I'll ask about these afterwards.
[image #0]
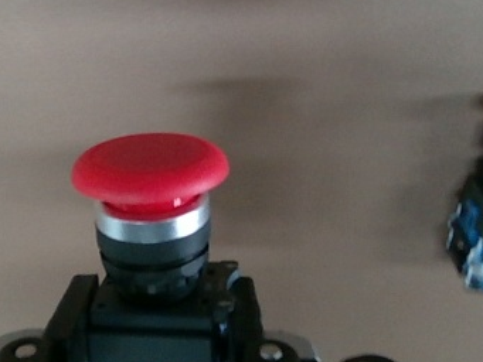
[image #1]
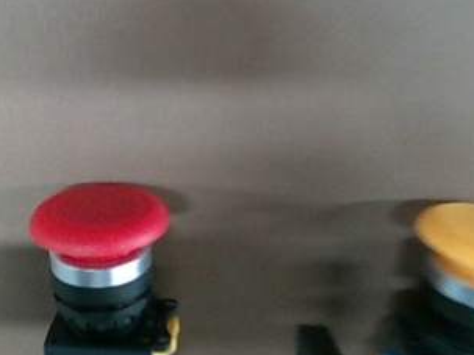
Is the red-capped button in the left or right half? left
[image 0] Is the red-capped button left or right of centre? left
